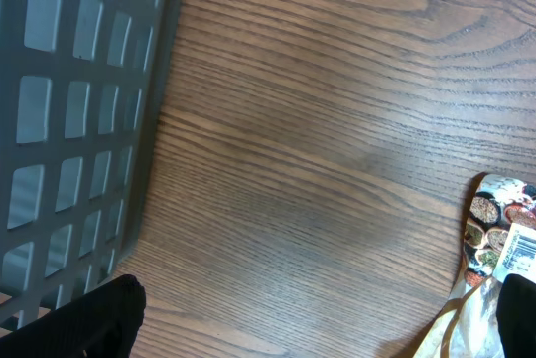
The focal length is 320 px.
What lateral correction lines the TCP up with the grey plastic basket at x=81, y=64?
Looks like 102 millimetres left.
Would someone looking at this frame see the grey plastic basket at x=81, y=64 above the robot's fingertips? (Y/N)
Y.
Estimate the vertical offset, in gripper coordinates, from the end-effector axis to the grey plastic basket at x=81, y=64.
You'd move 56 millimetres up.
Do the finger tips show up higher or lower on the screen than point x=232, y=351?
The finger tips are higher in the shot.
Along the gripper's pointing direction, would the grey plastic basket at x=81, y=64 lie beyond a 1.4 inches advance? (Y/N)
Y.
